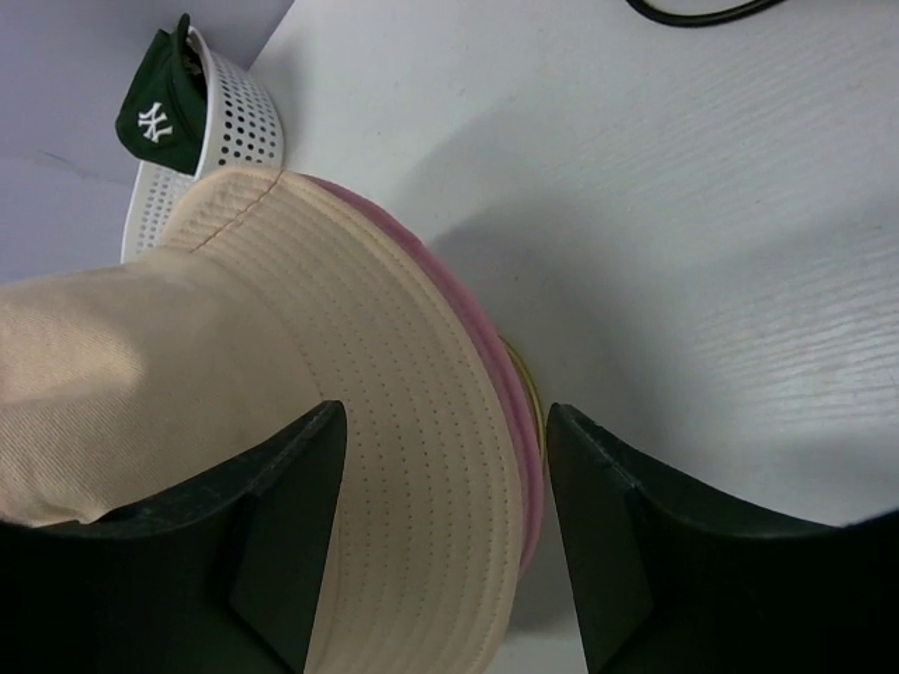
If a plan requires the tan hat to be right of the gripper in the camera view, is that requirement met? no
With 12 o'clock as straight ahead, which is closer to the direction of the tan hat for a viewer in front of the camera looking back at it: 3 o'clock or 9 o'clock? 3 o'clock
